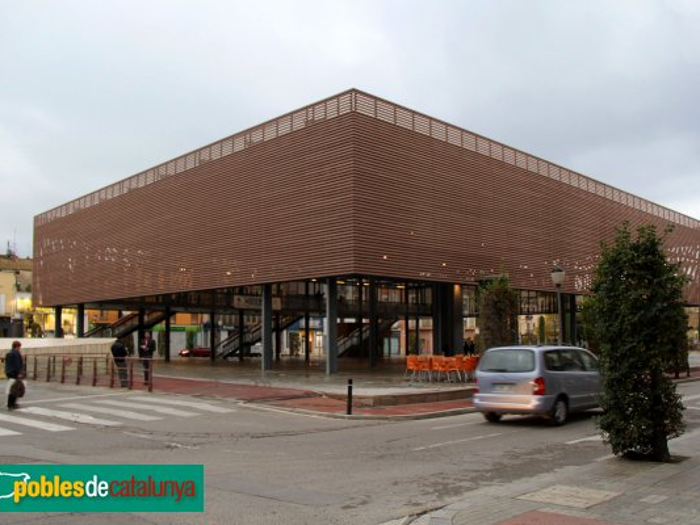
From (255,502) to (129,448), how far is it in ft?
15.8

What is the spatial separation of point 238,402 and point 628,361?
40.9ft

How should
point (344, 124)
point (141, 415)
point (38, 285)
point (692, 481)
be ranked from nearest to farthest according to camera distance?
1. point (692, 481)
2. point (141, 415)
3. point (344, 124)
4. point (38, 285)

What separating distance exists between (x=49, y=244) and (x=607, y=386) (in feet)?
187

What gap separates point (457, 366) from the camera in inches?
947

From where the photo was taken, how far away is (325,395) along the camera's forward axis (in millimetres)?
20732

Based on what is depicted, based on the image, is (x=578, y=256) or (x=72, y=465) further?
(x=578, y=256)

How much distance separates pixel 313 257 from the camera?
31058 mm

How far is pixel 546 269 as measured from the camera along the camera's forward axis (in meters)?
41.0

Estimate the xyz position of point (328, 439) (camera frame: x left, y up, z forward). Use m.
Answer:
(0.39, -3.31, 12.85)

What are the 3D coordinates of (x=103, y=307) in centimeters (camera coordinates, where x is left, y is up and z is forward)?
(2034, -373, 5674)

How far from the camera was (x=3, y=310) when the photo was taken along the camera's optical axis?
248 feet

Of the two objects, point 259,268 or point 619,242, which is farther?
point 259,268

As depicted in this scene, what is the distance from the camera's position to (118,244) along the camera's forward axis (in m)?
47.5

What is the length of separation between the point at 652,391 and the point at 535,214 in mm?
32504

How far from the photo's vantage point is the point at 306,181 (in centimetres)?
3197

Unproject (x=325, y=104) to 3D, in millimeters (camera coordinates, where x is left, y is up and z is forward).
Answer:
(1144, 7272, 31488)

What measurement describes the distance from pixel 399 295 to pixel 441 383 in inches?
1133

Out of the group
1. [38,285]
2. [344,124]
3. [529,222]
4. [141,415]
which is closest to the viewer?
[141,415]

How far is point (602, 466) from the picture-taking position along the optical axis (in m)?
9.12

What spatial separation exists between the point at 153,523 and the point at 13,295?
263ft

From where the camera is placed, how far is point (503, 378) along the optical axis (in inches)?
572

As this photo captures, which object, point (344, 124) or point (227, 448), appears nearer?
point (227, 448)
